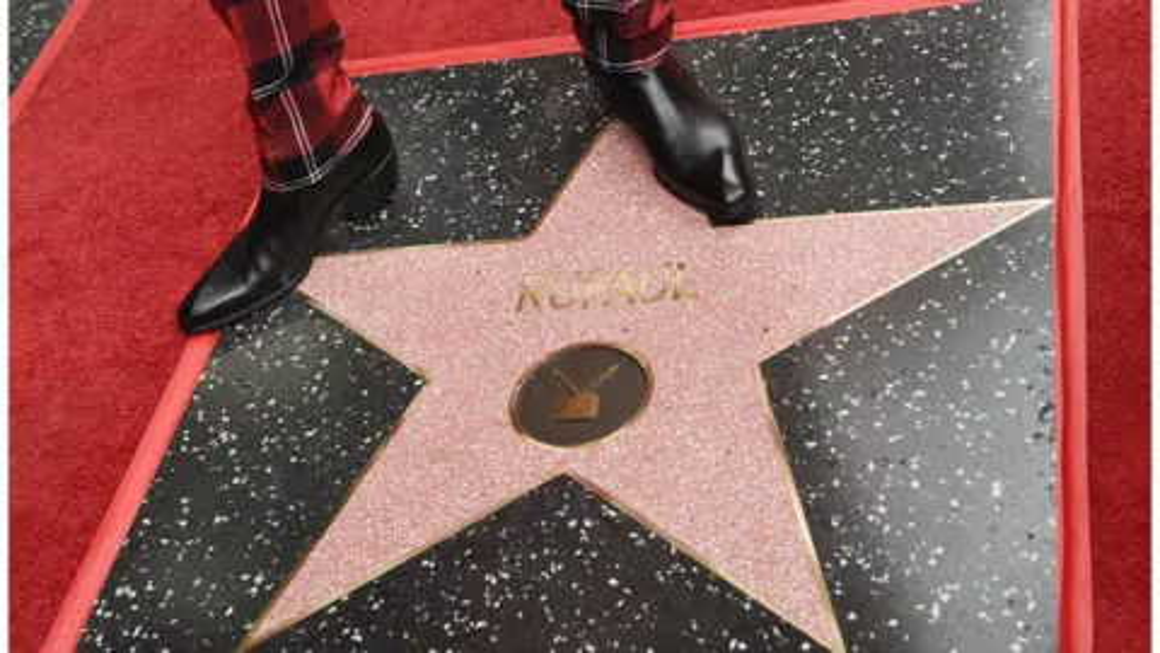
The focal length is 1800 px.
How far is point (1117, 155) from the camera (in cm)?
184.0
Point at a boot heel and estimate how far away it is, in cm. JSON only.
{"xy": [373, 192], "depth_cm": 202.0}
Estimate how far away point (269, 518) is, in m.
1.789
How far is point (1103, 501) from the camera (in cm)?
161.4
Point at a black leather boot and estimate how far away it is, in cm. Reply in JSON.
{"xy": [291, 235], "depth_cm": 197.0}
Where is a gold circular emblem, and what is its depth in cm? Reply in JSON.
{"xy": [581, 395], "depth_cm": 180.3}
